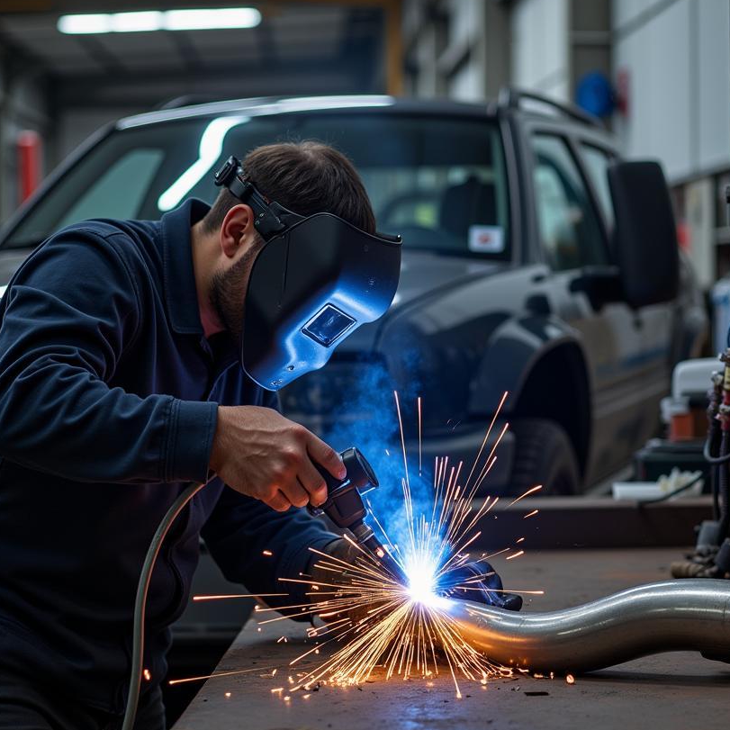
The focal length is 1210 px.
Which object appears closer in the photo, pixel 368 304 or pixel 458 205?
pixel 368 304

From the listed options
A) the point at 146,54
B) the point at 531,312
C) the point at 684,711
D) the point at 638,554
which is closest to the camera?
the point at 684,711

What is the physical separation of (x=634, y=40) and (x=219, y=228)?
28.8 ft

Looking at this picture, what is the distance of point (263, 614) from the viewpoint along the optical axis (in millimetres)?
2426

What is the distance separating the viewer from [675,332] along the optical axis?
18.6ft

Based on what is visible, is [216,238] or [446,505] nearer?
[216,238]

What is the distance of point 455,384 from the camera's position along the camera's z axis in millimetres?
3379

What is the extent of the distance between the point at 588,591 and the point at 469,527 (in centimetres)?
49

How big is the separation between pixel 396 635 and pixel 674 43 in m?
7.80

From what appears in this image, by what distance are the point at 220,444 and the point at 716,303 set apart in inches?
157

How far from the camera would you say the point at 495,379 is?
11.4ft

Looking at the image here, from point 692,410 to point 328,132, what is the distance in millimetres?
1572

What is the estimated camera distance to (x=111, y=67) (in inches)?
1010

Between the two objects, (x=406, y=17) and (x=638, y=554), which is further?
(x=406, y=17)

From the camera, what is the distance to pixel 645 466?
368cm

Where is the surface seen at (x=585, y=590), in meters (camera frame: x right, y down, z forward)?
(0.44, 0.45, 2.41)

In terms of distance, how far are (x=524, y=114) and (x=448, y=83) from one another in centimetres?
1389

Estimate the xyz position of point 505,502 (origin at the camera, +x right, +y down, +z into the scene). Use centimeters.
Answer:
(35, 34, 302)

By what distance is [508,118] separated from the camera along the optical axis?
4347 millimetres

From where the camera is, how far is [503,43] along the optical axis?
14.1m

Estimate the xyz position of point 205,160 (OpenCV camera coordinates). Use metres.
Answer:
(-0.53, -0.68, 4.08)

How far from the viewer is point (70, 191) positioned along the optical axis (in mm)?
4356

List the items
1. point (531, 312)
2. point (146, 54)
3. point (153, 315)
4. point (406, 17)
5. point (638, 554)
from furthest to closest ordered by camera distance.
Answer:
point (146, 54)
point (406, 17)
point (531, 312)
point (638, 554)
point (153, 315)
